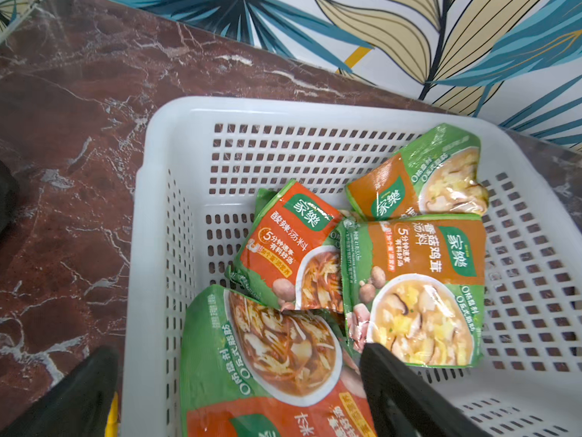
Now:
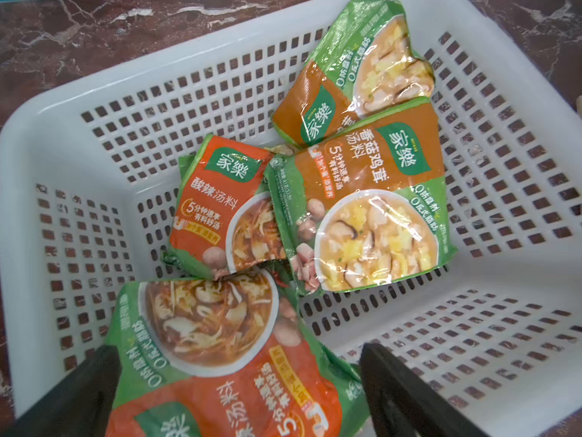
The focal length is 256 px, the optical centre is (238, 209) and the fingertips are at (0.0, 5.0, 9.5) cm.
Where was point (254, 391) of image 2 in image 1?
[329, 430]
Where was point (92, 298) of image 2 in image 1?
[178, 288]
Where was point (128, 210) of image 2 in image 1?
[198, 218]
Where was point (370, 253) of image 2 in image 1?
[416, 333]
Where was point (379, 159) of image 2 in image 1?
[438, 252]
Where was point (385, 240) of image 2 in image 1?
[431, 325]
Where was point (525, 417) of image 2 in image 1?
out of view
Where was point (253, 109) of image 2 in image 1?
[326, 173]
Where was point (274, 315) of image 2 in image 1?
[339, 362]
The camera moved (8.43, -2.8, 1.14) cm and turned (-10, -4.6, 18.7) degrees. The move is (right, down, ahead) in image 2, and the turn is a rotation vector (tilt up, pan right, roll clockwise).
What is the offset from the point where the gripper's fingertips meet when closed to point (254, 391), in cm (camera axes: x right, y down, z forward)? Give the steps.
Same point in image 1: (329, 430)
Lens distortion: small
Without the rotation = (329, 430) rotated by (10, 4.6, -18.7) degrees = (396, 330)
Shift in x = 396 − 254 = 142 px
Pixels from centre = 396 − 238 = 158 px
Depth = (focal length × move right − pixels from centre × move ahead) / shift = (256 × 8.43 − 158 × 1.14) / 142 = (2158.08 − 180.12) / 142 = 1977.96 / 142 = 13.9 cm
Right of the camera ≈ 0.8 cm
Down from the camera ≈ 9.2 cm
Offset = (right, down, depth) − fingertips = (0.8, 9.2, 13.9) − (0.0, 5.0, 9.5) = (0.8, 4.2, 4.4) cm
Between the fingers? no
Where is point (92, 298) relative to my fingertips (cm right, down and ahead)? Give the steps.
Same point in image 1: (178, 288)
Lens distortion: small
Without the rotation = (178, 288) rotated by (10, 4.6, -18.7) degrees = (221, 252)
Shift in x = 221 − 92 = 129 px
Pixels from centre = 221 − 238 = -17 px
Depth = (focal length × move right − pixels from centre × move ahead) / shift = (256 × 8.43 − (-17) × 1.14) / 129 = (2158.08 − (-19.38)) / 129 = 2177.46 / 129 = 16.9 cm
Right of the camera ≈ -9.7 cm
Down from the camera ≈ 5.5 cm
Offset = (right, down, depth) − fingertips = (-9.7, 5.5, 16.9) − (0.0, 5.0, 9.5) = (-9.7, 0.5, 7.4) cm
Between the fingers? no
